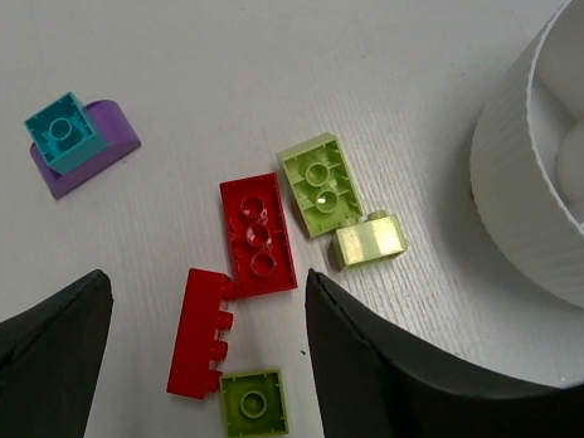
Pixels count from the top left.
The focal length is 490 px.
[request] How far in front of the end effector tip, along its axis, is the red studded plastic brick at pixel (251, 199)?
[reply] About 101 millimeters
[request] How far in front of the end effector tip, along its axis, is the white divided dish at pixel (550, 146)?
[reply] About 110 millimeters
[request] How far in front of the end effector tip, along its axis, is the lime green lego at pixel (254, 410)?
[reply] About 6 millimeters
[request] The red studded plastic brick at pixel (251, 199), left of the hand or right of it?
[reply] Right
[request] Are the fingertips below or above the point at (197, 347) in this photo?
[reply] Above
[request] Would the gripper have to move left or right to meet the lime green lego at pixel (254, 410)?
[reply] Right
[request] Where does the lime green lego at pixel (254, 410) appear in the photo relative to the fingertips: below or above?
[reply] Below
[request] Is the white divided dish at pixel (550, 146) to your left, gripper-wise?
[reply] No
